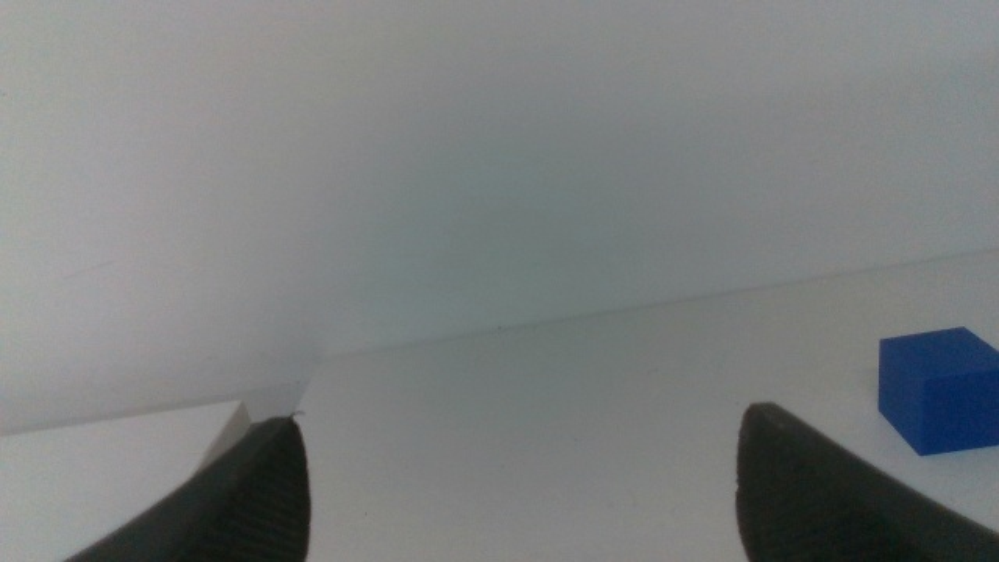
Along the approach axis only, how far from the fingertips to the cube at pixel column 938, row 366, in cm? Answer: 24.3 centimeters
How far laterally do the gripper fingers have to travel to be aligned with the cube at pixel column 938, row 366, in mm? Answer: 238 millimeters right
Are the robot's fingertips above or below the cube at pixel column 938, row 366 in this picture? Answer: below
